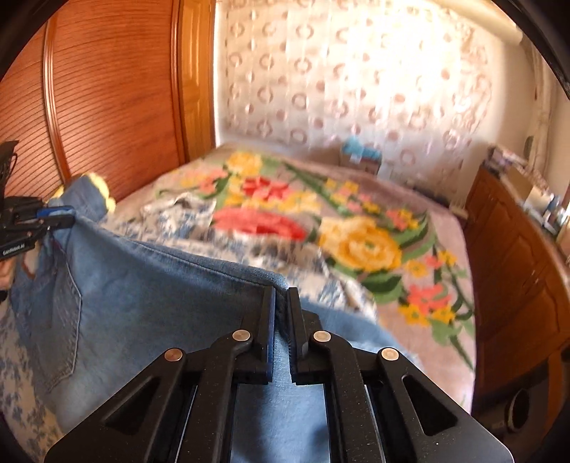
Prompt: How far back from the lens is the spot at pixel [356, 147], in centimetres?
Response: 154.4

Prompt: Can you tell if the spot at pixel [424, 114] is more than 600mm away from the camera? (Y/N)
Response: Y

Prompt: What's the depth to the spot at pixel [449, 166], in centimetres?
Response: 127.2

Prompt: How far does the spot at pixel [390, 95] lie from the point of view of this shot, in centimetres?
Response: 122.6

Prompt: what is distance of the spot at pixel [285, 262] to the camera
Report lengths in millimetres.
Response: 594

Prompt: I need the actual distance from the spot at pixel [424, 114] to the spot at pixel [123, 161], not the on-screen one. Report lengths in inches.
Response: 75.7

